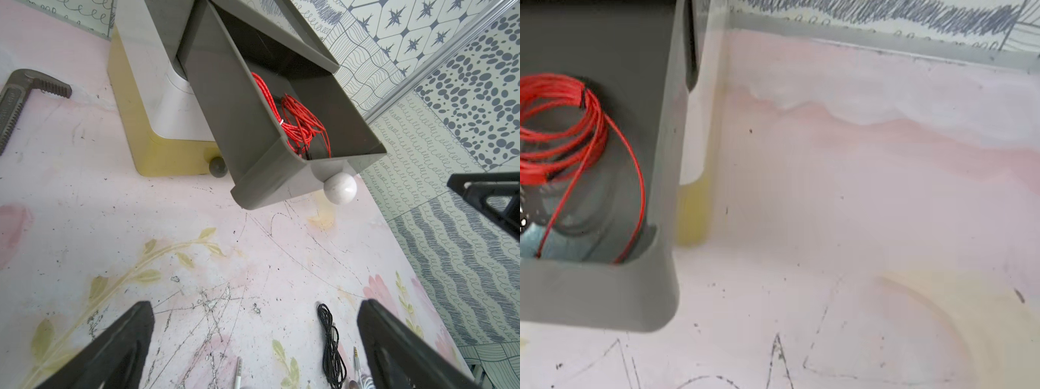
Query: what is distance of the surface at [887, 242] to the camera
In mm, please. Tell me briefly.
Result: The depth is 396 millimetres.
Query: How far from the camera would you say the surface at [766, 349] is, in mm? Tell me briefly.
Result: The surface at [766, 349] sits about 344 millimetres away.
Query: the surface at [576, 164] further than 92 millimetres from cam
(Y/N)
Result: Y
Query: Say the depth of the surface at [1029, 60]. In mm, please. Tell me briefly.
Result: The camera is 518 millimetres from the surface at [1029, 60].
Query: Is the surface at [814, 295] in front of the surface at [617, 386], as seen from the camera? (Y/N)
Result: N
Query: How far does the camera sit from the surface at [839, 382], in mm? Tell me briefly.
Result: Its depth is about 339 millimetres.
